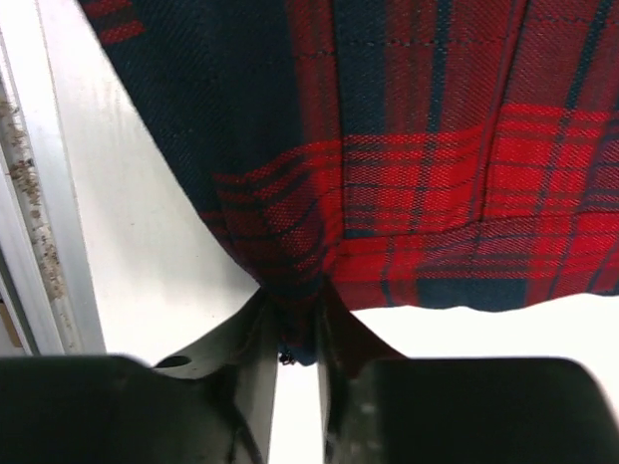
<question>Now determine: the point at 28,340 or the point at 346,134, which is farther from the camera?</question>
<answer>point at 28,340</answer>
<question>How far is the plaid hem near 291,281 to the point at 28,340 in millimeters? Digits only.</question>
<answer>126</answer>
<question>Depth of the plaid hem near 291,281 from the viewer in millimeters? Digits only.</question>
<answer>123</answer>
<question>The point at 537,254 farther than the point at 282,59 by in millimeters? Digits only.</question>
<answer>44</answer>
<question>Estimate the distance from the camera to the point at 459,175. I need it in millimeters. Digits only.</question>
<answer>125</answer>
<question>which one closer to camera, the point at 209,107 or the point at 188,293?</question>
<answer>point at 209,107</answer>
